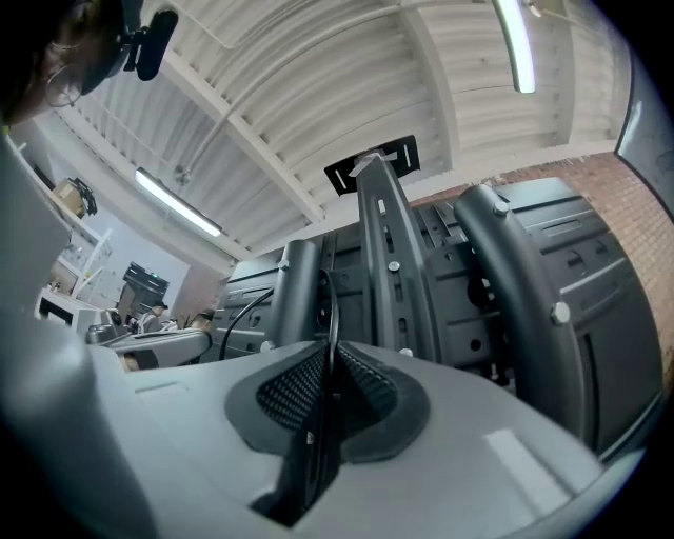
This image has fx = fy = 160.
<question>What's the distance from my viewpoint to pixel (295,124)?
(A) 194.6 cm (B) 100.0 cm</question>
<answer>(B) 100.0 cm</answer>
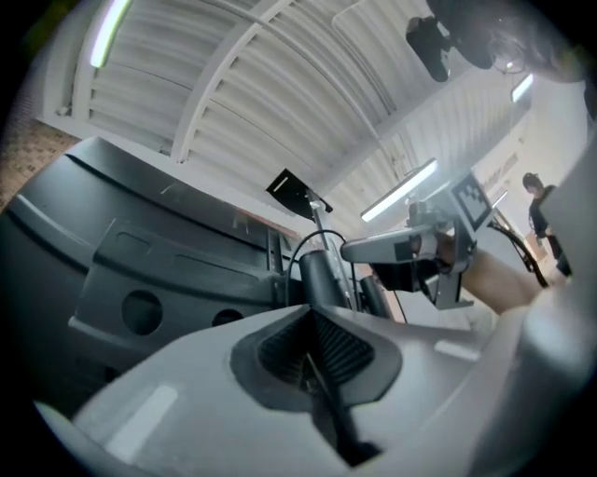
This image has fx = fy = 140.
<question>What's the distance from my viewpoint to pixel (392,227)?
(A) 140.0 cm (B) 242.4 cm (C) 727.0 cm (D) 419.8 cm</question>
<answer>(B) 242.4 cm</answer>
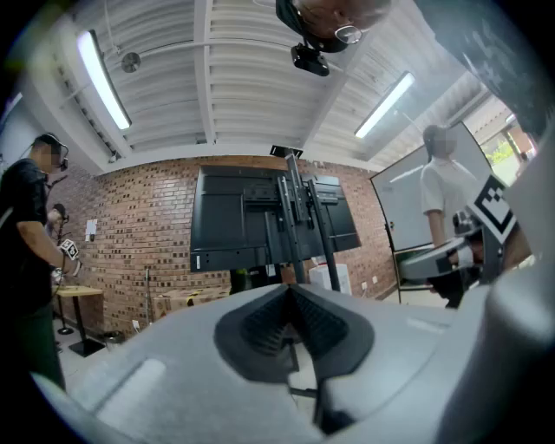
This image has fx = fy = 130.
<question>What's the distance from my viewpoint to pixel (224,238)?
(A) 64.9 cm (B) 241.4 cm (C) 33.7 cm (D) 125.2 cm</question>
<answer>(A) 64.9 cm</answer>
